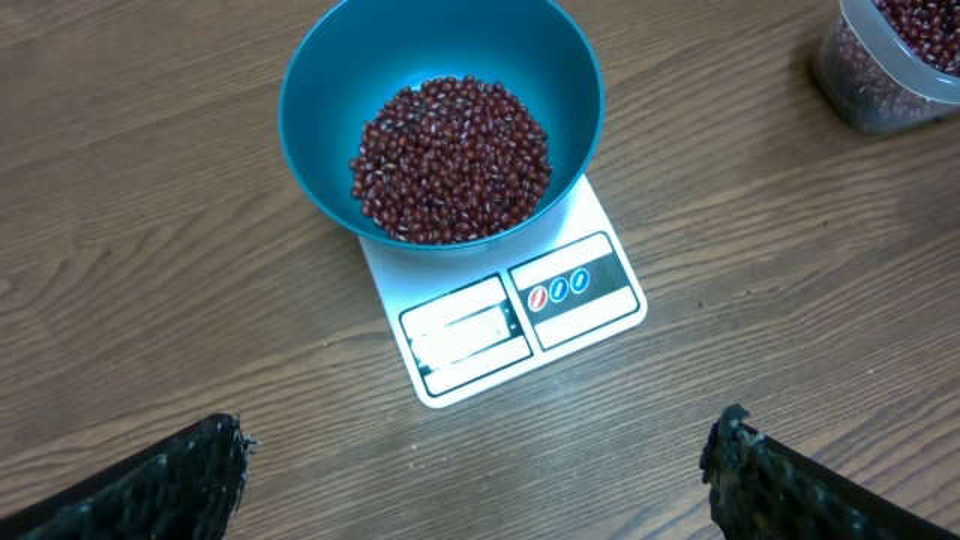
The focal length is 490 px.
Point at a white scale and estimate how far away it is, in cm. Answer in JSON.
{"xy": [495, 309], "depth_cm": 30.1}
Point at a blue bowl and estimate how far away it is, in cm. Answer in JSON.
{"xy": [381, 45], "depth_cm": 29.6}
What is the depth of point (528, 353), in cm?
29.7
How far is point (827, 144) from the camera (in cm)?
34.6
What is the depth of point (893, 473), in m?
0.284
